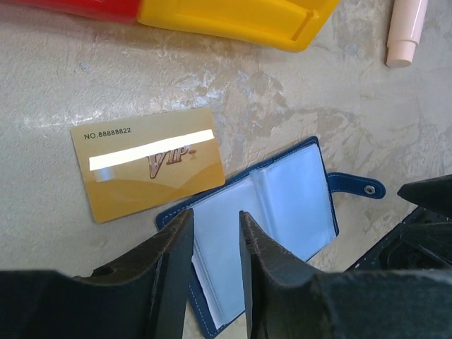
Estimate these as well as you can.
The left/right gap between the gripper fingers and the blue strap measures 11.6 cm right.
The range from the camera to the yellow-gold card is 16.5 cm.
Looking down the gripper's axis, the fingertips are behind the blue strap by 8.3 cm.
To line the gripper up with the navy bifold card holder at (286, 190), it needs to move 5.3 cm right.
